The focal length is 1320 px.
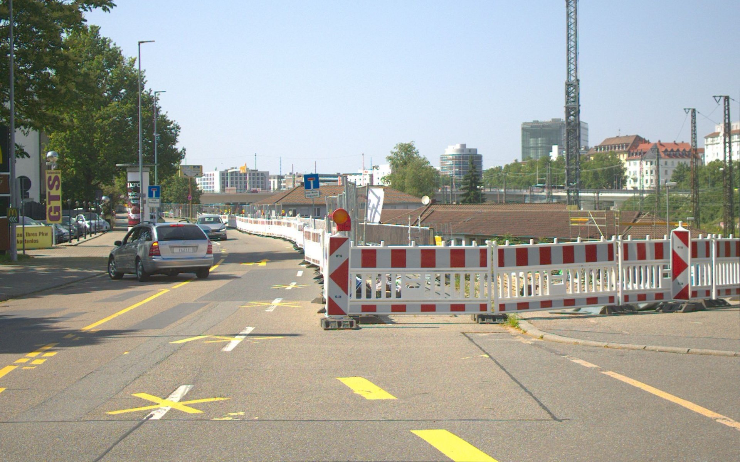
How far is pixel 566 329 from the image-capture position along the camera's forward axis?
1635cm

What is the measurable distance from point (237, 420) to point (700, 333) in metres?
7.86

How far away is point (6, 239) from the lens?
44539mm

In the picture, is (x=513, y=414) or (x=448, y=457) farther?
(x=513, y=414)

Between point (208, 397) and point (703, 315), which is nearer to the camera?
point (208, 397)

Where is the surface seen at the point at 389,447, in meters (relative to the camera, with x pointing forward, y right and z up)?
(8.38, 0.14, -1.39)

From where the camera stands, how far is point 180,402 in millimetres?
10445

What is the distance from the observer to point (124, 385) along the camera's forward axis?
37.9ft

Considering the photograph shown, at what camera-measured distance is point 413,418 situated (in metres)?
9.53

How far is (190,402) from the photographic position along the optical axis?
10.5 meters

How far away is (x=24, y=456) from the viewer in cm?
816

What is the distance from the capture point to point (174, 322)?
18.4 m

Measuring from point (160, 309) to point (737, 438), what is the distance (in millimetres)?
13386

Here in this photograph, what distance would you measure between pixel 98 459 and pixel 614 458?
3132 millimetres

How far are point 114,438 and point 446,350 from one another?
20.4ft

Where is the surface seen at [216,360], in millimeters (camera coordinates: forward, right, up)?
(13388, -1529, -1354)

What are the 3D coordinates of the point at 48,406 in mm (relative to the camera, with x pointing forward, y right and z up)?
(10370, -2508, -1407)

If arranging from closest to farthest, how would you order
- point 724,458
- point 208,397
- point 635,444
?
point 724,458, point 635,444, point 208,397

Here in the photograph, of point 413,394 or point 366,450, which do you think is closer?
point 366,450

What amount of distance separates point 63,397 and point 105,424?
63.1 inches

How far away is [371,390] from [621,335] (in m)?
5.34

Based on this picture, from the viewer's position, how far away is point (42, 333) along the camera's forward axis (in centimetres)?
1716

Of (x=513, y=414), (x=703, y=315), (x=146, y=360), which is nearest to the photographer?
(x=513, y=414)
